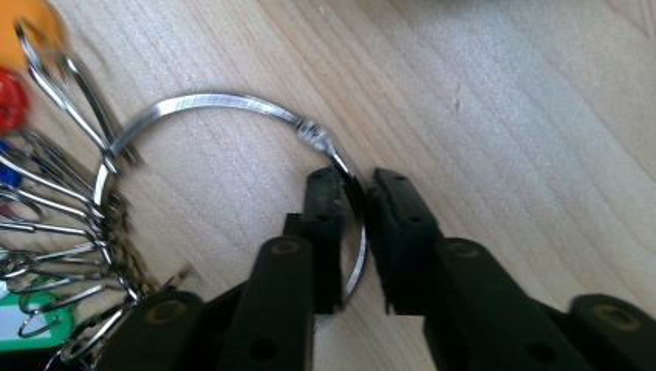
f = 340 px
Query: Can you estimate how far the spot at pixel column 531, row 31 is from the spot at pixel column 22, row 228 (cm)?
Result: 17.1
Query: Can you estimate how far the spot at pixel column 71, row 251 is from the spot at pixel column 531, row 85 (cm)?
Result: 15.6
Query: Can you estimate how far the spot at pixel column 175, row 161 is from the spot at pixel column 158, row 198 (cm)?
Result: 1.4
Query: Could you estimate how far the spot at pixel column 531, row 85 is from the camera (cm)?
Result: 9.9
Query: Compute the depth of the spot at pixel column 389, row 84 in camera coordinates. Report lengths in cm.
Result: 9.9
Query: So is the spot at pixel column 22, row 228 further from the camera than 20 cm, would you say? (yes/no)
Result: No.
